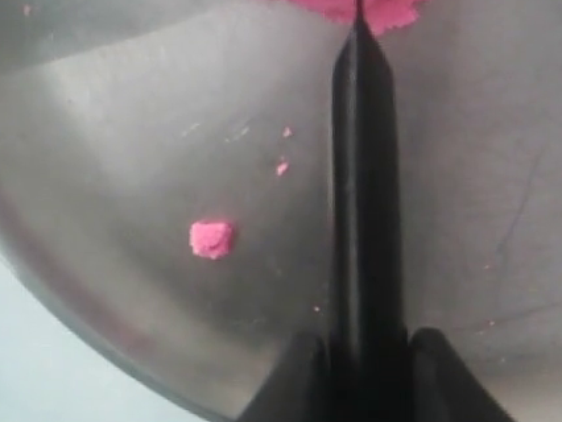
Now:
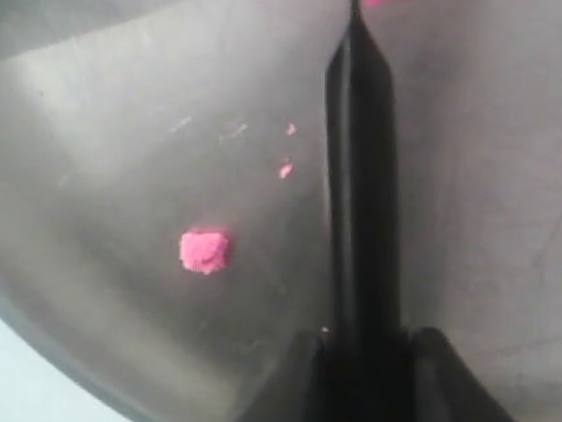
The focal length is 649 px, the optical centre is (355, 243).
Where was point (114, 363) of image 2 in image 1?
[132, 337]
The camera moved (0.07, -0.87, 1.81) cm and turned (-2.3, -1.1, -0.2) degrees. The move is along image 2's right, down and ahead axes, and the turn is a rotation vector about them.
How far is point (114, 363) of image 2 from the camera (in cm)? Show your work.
Same point in image 1: (132, 337)
Lens distortion: small
Without the rotation = (132, 337) rotated by (2.3, 1.1, 0.2) degrees = (147, 309)
Parallax in y = 309 - 363 = -54 px
Pixels from centre = 309 - 243 = 66 px
Depth = (focal length * move down - pixels from centre * move ahead) / parallax = (649 * (-0.87) - 66 * 1.81) / (-54) = (-564.63 - 119.46) / (-54) = -684.09 / (-54) = 12.7 cm
